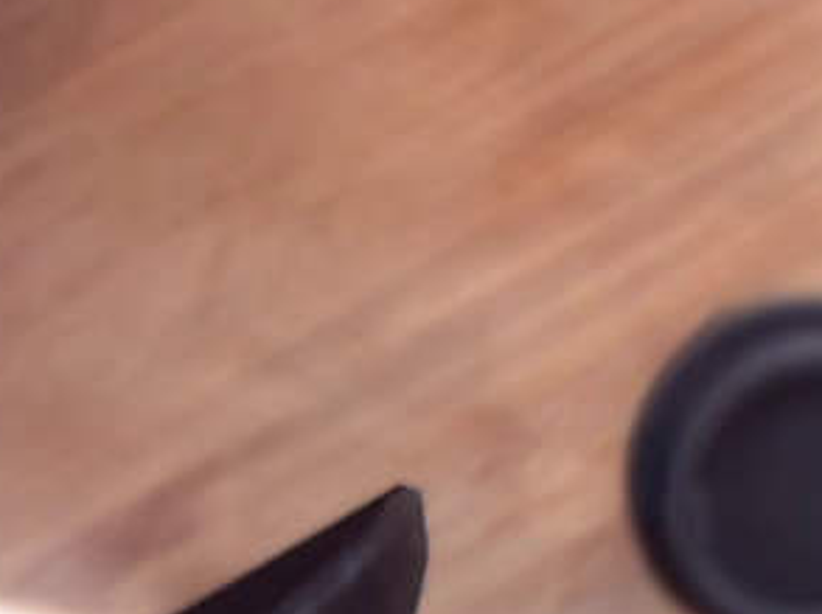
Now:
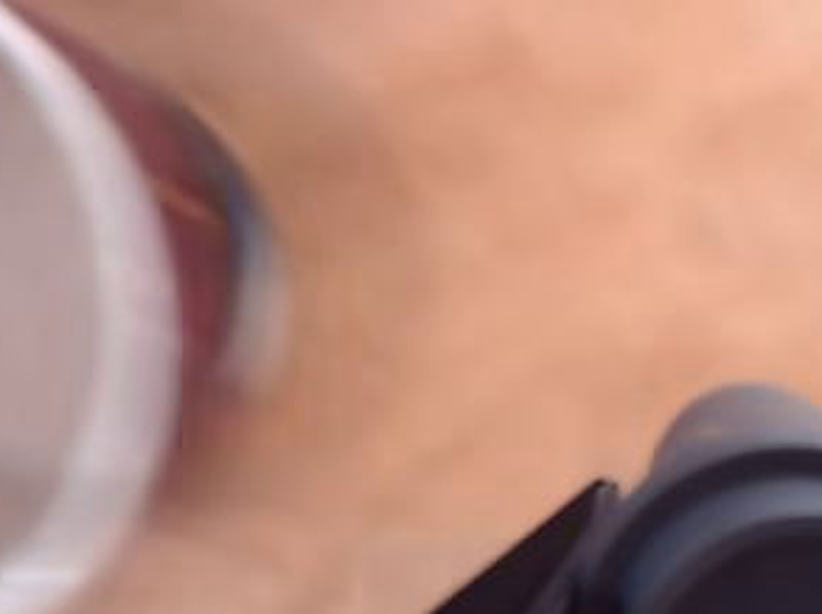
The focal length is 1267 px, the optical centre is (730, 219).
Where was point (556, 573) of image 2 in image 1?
on the gripper
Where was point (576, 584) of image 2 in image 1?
on the gripper
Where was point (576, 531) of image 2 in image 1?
on the gripper
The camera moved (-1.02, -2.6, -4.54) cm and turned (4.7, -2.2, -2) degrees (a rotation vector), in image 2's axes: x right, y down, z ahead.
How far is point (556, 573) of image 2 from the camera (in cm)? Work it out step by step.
Same point in image 1: it moves with the camera, so can't triangulate
Estimated depth ≈ 10.7 cm
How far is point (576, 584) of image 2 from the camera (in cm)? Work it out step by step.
Same point in image 1: it moves with the camera, so can't triangulate
Estimated depth ≈ 10.6 cm
